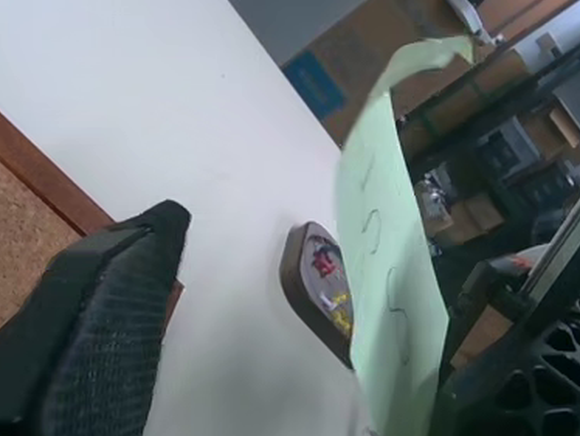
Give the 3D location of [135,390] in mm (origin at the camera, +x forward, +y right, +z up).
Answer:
(82, -20, -22)

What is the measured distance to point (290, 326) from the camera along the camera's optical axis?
352 millimetres

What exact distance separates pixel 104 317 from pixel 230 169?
328mm

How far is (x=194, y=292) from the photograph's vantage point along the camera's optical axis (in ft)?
0.955

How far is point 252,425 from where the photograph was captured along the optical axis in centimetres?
27.0

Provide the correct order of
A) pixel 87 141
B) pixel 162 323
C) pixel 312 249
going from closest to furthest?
pixel 162 323 → pixel 87 141 → pixel 312 249

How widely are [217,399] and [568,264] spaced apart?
0.577 feet

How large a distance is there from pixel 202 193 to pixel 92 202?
0.110m

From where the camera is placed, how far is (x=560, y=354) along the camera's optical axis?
121mm

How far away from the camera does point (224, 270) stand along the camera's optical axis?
0.324 m

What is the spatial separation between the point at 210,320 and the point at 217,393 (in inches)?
1.45

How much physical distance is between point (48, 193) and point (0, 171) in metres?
0.018

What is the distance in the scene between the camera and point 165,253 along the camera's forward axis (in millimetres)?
95

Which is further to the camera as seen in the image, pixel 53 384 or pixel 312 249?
pixel 312 249

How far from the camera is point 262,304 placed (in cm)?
33.9

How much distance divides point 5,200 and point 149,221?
0.458 ft

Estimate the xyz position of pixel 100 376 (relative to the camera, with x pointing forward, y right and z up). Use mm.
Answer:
(70, -21, -17)

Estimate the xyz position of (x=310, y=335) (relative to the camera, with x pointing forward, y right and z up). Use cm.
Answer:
(36.7, 1.3, -6.9)

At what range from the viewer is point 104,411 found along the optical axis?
7.2 centimetres

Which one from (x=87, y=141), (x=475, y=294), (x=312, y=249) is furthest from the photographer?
(x=312, y=249)

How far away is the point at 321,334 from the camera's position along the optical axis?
14.58 inches

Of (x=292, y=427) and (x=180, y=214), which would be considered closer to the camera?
(x=180, y=214)

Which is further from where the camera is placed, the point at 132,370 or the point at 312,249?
the point at 312,249
